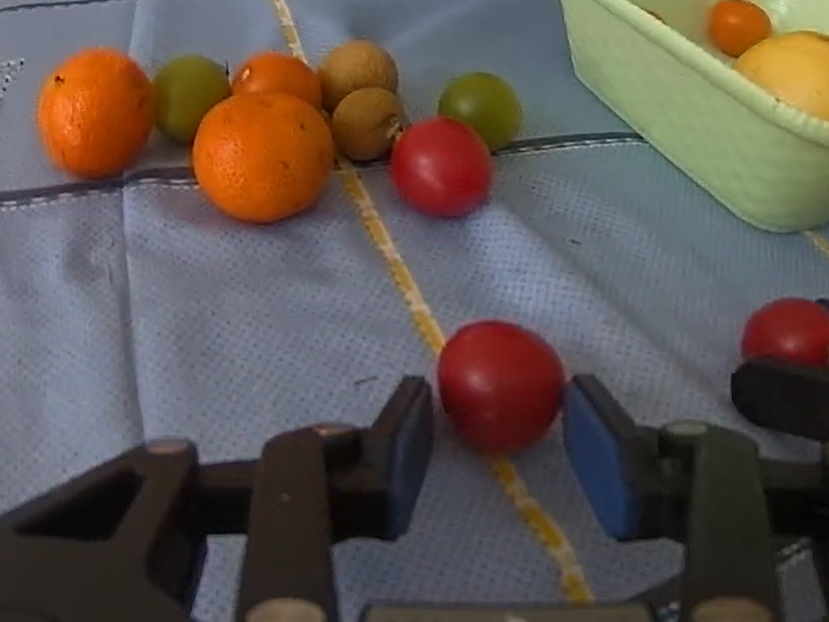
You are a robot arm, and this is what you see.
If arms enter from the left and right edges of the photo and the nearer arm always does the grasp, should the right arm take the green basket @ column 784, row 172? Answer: Yes
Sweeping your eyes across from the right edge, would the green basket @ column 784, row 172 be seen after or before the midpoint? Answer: Before
